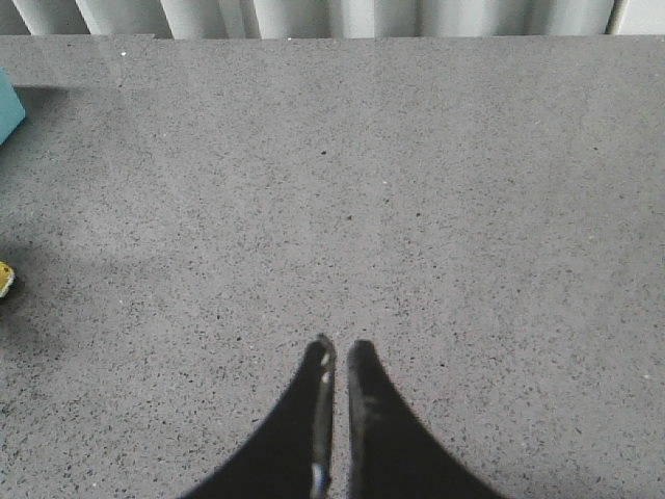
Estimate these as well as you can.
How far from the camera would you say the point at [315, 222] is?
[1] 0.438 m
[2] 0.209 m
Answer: [1] 0.438 m
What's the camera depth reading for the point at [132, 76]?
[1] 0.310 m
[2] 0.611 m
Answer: [2] 0.611 m
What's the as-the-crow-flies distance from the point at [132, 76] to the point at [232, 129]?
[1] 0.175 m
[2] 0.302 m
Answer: [1] 0.175 m
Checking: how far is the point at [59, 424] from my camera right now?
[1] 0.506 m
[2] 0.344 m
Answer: [2] 0.344 m
